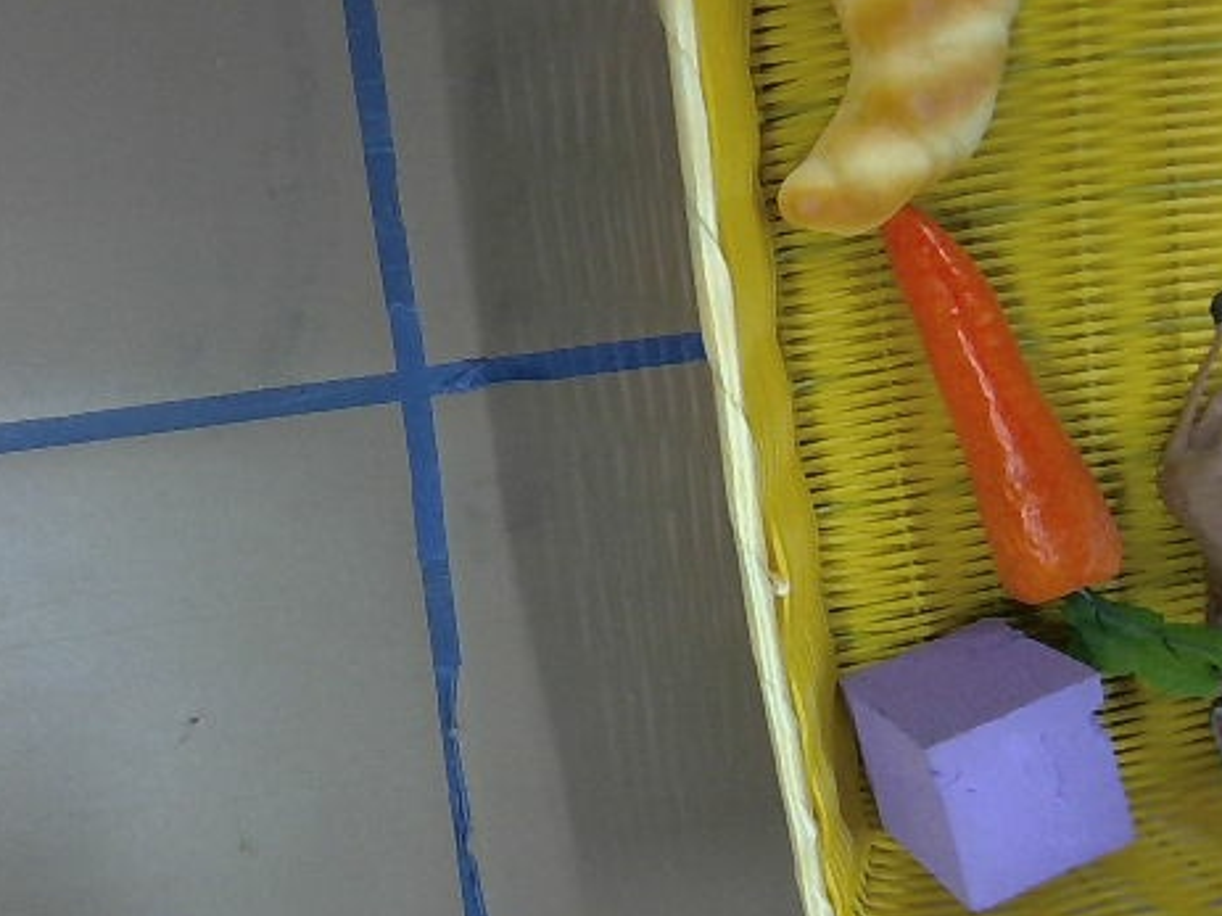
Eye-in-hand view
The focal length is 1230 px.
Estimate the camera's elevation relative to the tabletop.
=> around 40.7 centimetres
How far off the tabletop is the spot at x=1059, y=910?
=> around 6.1 centimetres
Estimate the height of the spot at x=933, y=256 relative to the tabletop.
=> around 2.3 centimetres
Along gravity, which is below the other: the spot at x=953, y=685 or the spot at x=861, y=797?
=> the spot at x=861, y=797
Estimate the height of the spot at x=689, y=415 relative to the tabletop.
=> around 0.0 centimetres
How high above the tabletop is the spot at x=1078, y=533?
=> around 4.1 centimetres
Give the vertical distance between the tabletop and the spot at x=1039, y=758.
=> around 7.3 centimetres
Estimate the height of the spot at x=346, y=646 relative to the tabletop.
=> around 0.0 centimetres
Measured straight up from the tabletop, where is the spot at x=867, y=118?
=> around 3.1 centimetres
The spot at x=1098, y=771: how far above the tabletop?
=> around 7.1 centimetres
